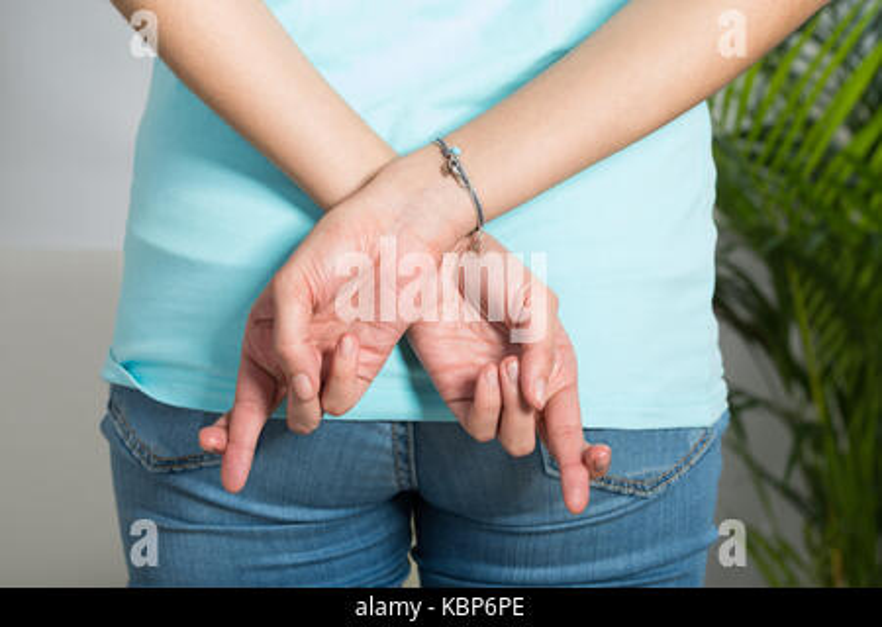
### Determine the distance from the jeans back pocket located at <645, 455> to the beaded bracelet located at <461, 181>.
18.7cm

